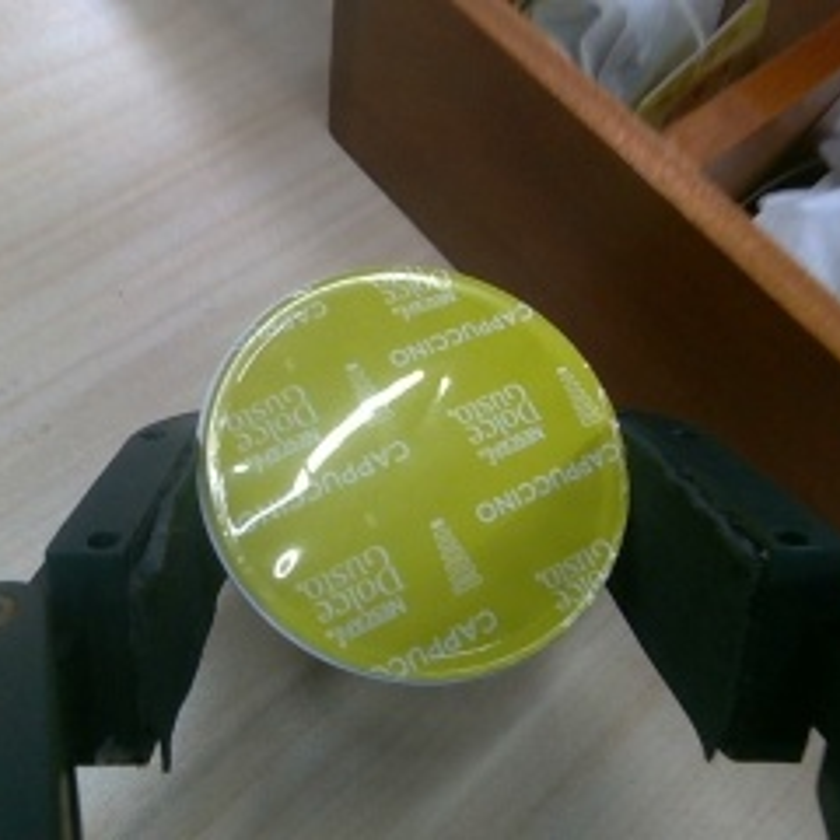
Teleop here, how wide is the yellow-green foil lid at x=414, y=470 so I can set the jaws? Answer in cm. 4.9
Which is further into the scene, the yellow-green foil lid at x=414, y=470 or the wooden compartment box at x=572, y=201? wooden compartment box
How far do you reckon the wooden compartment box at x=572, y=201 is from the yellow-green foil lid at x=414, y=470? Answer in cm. 5.4
